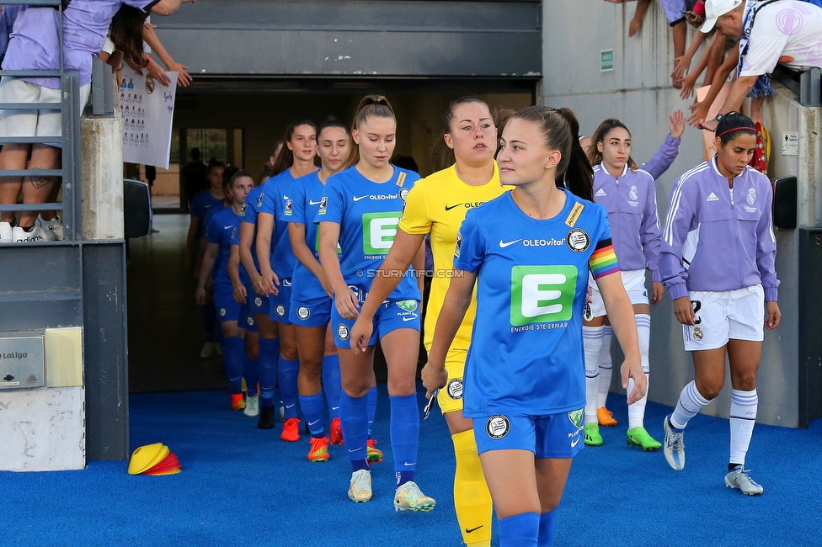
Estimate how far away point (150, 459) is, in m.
5.72
